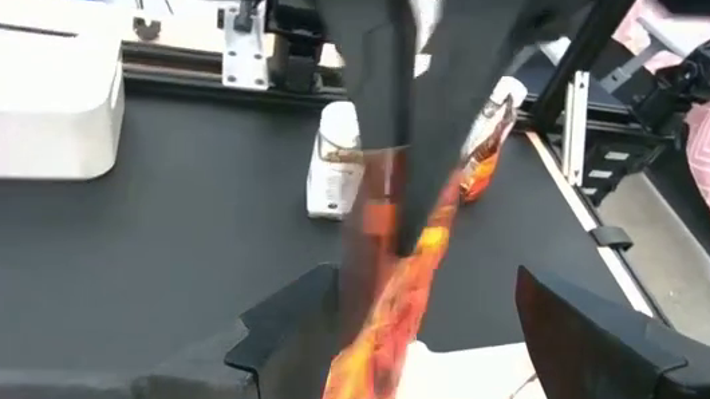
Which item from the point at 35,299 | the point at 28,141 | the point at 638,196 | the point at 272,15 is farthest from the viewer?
the point at 638,196

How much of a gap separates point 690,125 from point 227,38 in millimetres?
2251

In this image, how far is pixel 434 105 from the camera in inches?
3.71

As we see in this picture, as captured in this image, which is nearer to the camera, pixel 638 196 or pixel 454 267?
pixel 454 267

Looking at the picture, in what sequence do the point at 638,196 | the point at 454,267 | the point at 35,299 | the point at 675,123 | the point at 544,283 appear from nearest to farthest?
the point at 544,283
the point at 35,299
the point at 454,267
the point at 675,123
the point at 638,196

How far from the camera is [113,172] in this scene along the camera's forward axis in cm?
41.1

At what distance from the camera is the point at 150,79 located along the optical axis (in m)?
0.484

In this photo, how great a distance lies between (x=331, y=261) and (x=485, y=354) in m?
0.156

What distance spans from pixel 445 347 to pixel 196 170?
0.940 feet

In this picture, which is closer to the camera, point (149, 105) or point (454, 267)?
point (454, 267)

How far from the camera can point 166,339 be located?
0.318 m

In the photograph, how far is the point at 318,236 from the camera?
41.2 cm

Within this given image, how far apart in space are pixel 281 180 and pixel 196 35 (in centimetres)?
26.3

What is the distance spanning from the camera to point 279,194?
1.435ft

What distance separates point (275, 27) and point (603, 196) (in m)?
0.639

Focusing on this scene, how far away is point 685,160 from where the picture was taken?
200.7 cm

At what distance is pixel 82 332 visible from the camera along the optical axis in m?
0.309

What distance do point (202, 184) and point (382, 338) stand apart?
34.9 centimetres

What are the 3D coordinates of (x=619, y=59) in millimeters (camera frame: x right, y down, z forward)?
(1066, -565, 1679)

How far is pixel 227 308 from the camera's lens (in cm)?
34.4

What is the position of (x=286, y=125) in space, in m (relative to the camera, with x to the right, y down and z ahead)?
(-0.078, -0.085, 0.513)

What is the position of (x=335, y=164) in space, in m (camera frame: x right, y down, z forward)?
(-0.015, -0.030, 0.370)

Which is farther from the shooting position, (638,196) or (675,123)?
(638,196)
